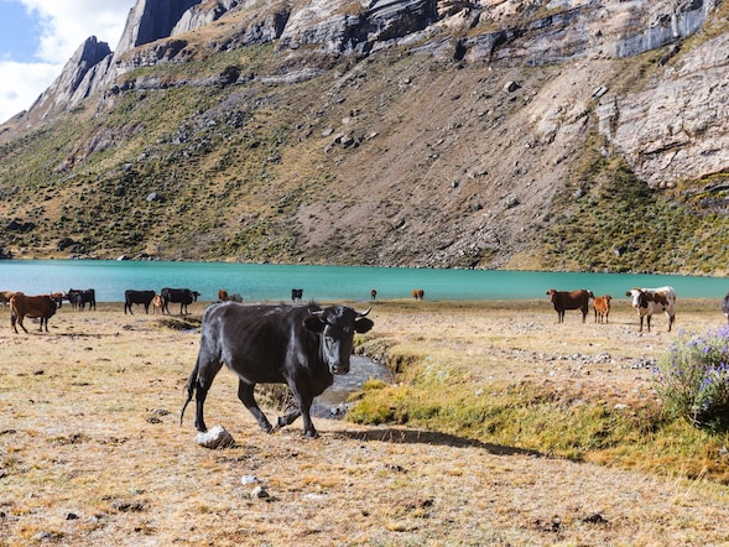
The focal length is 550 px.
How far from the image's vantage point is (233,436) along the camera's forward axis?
10228mm

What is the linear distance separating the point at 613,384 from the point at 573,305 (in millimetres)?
21770

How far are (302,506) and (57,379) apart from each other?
11.4 meters

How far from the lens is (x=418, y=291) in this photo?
52886 mm

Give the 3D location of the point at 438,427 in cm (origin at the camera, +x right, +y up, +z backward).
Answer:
(172, -357, -1275)

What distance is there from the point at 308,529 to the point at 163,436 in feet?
15.9

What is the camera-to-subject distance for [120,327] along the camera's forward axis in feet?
102

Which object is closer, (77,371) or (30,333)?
(77,371)

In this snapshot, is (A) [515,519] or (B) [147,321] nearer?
(A) [515,519]

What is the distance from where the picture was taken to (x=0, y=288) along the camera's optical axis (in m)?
57.4

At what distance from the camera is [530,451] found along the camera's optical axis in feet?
34.9

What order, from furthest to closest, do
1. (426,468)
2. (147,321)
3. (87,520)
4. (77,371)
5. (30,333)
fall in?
(147,321) > (30,333) > (77,371) > (426,468) > (87,520)

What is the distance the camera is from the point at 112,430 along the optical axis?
10314 mm

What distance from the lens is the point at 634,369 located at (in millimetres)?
14971

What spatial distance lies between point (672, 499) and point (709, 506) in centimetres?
46

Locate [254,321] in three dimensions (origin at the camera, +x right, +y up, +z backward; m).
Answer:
(-2.15, -0.93, -10.83)

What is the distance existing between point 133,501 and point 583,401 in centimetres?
916

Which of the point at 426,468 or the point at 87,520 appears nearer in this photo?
the point at 87,520

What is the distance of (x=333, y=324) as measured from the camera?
9795 mm

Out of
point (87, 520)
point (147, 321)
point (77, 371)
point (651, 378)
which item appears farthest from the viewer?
point (147, 321)

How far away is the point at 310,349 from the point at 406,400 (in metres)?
4.84

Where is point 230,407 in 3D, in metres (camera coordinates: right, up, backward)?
(-3.20, -3.23, -13.28)

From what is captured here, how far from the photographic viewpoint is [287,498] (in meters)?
7.29
